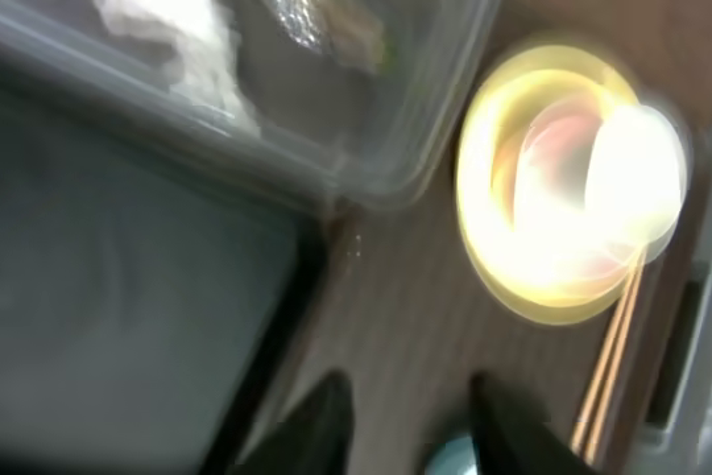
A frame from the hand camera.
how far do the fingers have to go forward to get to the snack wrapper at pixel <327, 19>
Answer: About 8.3 inches, forward only.
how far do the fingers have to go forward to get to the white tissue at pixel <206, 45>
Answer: About 7.2 inches, forward only.
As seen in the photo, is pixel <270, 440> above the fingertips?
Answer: No.
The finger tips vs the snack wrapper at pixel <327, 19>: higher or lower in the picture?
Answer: The finger tips are lower in the picture.
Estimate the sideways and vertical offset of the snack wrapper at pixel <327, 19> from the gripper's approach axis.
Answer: To center the snack wrapper at pixel <327, 19> on the tool axis, the gripper moves 1.8 inches left and 3.1 inches up.
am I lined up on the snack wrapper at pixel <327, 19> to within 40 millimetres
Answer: no
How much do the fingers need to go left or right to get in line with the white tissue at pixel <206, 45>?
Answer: For the white tissue at pixel <206, 45>: 4.3 inches left.
